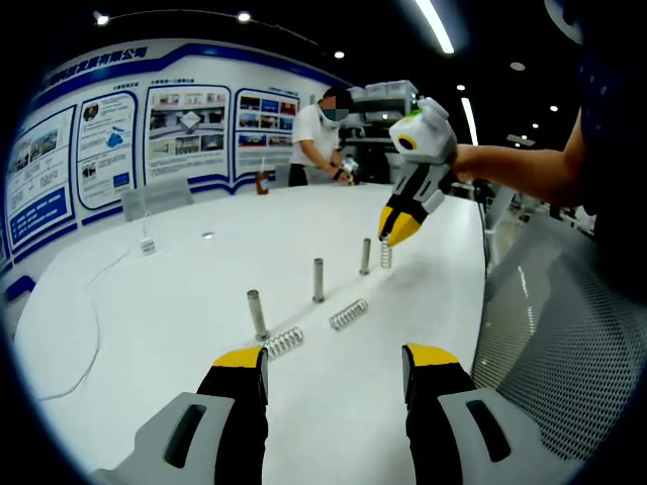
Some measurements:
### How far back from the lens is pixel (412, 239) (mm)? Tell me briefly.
Approximately 512 millimetres.

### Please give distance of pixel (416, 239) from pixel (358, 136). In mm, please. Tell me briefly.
~2553 millimetres

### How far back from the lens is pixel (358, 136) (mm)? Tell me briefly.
Estimated at 2587 millimetres.

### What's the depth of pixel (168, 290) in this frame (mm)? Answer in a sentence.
The depth is 266 millimetres.

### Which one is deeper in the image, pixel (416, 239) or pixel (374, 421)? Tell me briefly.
pixel (416, 239)

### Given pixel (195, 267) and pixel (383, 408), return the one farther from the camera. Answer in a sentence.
I'd go with pixel (195, 267).

